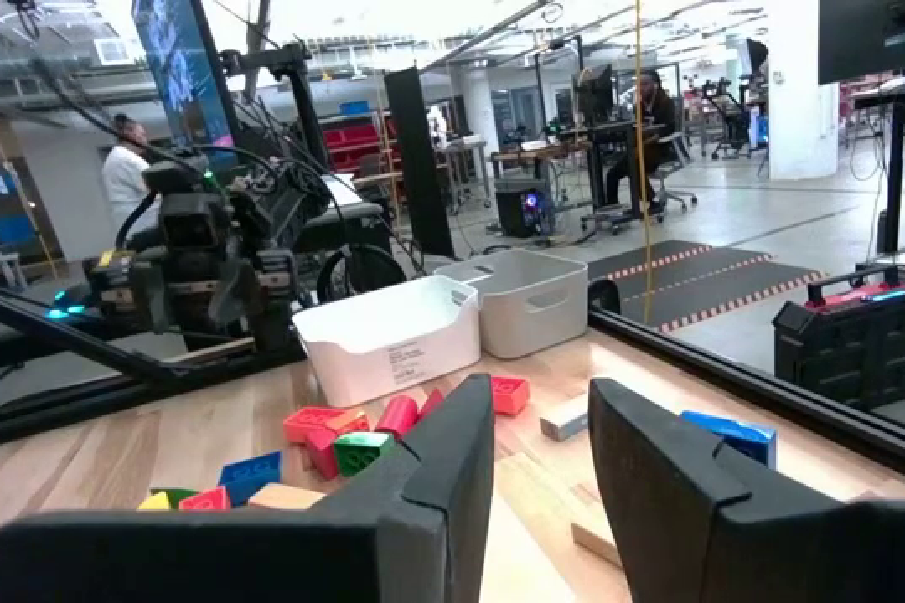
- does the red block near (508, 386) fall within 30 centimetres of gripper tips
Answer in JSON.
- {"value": false}
